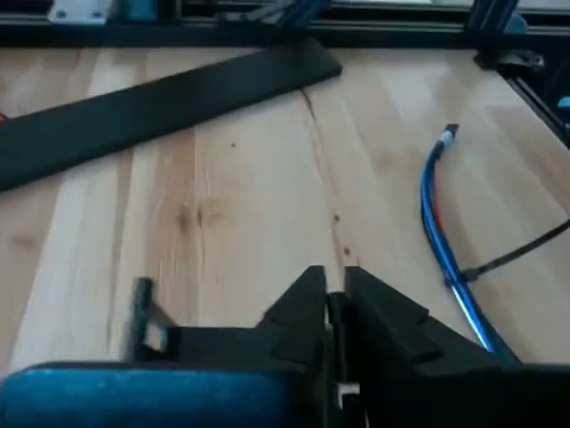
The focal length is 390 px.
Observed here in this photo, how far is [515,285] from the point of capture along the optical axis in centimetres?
23.4

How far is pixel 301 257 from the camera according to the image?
0.236 m

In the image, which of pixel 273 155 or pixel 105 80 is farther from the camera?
pixel 105 80

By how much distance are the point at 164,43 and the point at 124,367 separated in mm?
408

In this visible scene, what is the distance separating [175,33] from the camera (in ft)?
1.242

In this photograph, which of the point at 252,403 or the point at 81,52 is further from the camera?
the point at 81,52

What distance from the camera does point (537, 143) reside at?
1.092ft

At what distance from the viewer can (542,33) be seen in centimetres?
43.1

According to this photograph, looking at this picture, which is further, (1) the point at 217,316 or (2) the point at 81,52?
(2) the point at 81,52

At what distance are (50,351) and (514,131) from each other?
1.261 ft

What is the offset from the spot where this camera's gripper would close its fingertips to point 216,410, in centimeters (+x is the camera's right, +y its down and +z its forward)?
(-2.0, -0.2, -7.4)

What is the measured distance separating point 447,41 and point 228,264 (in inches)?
14.56

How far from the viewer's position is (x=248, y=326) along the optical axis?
20.5cm

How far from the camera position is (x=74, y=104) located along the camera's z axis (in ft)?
0.988

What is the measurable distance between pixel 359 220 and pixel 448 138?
124mm

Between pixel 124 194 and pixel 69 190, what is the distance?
0.036 metres

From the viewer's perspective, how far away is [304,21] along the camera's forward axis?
0.389 metres

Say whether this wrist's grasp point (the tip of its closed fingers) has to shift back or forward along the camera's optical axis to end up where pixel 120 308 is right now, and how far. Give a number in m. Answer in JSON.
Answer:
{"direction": "forward", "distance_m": 0.098}

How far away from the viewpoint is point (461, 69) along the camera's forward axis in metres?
0.407

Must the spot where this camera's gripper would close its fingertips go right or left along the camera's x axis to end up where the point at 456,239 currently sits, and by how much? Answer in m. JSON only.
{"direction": "right", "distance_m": 0.102}

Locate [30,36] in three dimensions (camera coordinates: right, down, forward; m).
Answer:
(-0.236, -0.165, 0.362)

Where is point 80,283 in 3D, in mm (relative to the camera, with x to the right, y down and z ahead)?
(-113, 39, 215)

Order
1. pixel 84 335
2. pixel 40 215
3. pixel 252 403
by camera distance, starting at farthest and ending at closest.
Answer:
pixel 40 215 → pixel 84 335 → pixel 252 403

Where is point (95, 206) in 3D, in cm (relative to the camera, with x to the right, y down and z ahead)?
(-12.2, -0.5, 25.1)

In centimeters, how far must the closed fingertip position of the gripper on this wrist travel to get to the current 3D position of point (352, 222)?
15.2

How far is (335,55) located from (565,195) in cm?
25.2

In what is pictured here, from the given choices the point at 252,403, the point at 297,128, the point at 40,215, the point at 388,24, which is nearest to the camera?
the point at 252,403
